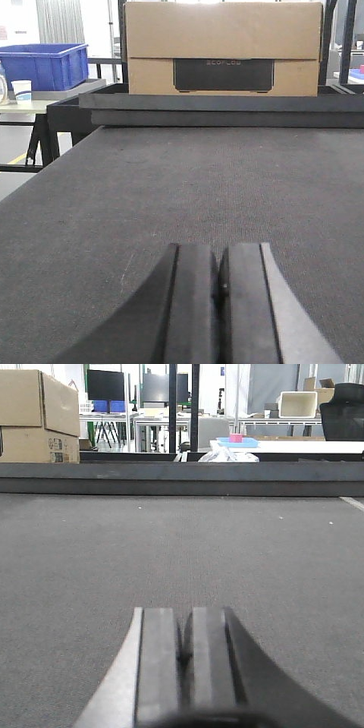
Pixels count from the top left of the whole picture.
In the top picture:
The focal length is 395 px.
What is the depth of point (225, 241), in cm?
44.5
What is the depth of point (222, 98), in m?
0.965
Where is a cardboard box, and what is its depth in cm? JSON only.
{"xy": [222, 46], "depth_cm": 96.0}
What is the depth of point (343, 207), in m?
0.529
